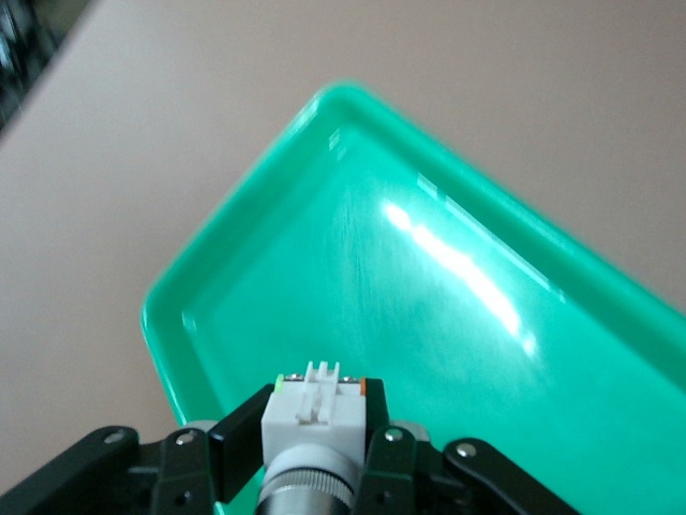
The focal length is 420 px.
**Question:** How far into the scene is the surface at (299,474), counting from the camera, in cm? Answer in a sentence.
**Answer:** The surface at (299,474) appears at a camera distance of 10.1 centimetres.

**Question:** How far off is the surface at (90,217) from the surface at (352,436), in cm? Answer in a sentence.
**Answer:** Between the surface at (352,436) and the surface at (90,217), the distance is 46.7 centimetres.

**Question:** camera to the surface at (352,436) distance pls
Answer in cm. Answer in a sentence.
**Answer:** The surface at (352,436) is at a depth of 11.2 centimetres.

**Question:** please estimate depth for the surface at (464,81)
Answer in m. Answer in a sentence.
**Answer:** The surface at (464,81) sits 0.280 metres from the camera.

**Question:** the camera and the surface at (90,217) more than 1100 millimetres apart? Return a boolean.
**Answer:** false

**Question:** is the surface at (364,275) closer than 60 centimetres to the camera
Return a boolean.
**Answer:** true

